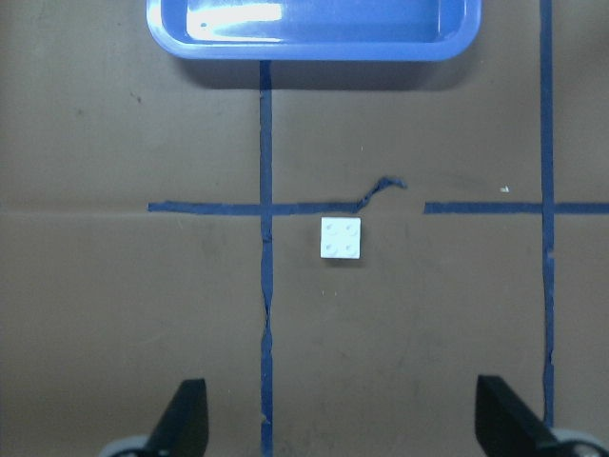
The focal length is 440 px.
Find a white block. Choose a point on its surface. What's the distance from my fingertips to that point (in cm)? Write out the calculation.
Where the fingertips would meet: pixel (338, 388), depth ≈ 16.0 cm
White block: pixel (341, 232), depth ≈ 35.5 cm
Forward = object depth - fingertip depth = 35.5 - 16.0 = 19.5 cm
Right of the fingertips ≈ 1.6 cm
Down from the fingertips ≈ -5.4 cm
Total distance = √(forward² + right² + down²) = √(19.5² + 1.6² + (-5.4)²) = 20.3 cm
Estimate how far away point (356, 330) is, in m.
0.376
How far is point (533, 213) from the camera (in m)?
0.372
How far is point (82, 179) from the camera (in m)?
0.380
